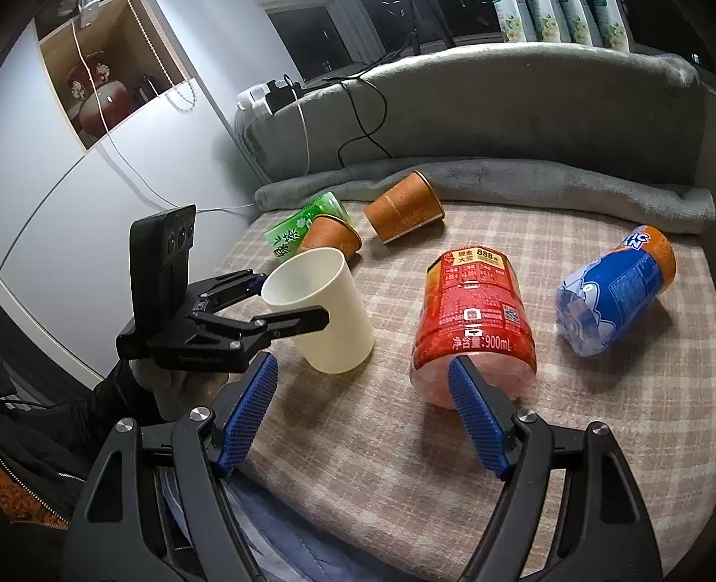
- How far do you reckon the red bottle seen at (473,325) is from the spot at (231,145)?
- Approximately 0.684 meters
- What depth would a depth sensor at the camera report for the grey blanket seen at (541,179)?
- Approximately 0.270 meters
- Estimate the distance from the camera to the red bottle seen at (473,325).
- Approximately 0.145 meters
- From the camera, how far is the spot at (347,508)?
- Approximately 0.172 meters
